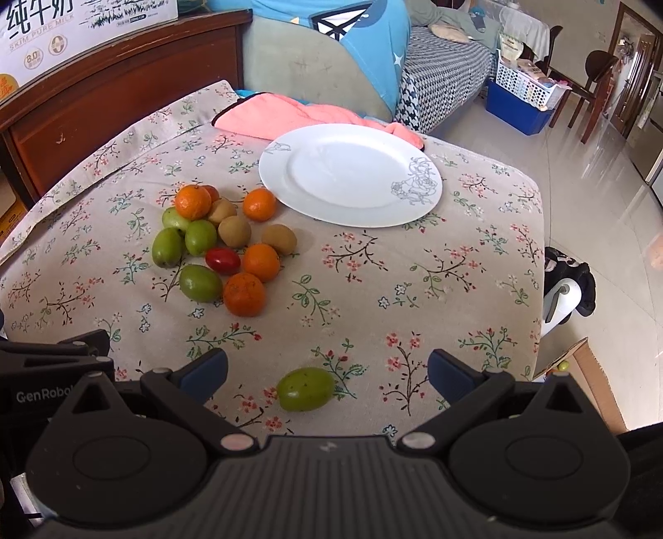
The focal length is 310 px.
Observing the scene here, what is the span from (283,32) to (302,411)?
57.7 centimetres

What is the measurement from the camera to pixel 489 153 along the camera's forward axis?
1119 millimetres

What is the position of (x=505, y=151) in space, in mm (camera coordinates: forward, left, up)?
(1162, -823, 590)

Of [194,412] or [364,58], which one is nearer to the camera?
[194,412]

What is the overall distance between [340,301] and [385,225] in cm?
8.4

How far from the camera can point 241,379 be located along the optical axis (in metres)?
0.196

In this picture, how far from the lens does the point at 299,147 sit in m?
0.352

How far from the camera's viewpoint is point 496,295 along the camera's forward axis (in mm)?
254

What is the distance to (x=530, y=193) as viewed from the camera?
1.205 feet

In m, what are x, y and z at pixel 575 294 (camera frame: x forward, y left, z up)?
(0.449, -0.476, -0.029)

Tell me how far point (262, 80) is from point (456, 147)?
0.391 metres

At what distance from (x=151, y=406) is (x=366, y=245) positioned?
0.226 metres

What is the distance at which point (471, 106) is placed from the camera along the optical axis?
1.427m

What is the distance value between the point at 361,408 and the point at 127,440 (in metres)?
0.166

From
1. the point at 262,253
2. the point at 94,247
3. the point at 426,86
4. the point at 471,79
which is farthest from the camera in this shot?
the point at 471,79

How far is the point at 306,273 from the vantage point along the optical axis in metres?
0.250

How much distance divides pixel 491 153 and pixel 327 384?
1.335 meters

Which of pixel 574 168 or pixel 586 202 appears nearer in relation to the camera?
pixel 586 202

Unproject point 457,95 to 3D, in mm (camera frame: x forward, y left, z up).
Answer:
(908, -475, 667)

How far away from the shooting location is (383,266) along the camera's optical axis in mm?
260

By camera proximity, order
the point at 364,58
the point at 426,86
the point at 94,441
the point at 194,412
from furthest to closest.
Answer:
the point at 426,86, the point at 364,58, the point at 194,412, the point at 94,441

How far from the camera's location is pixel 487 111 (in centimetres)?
144.0

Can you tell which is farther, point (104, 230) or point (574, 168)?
point (574, 168)
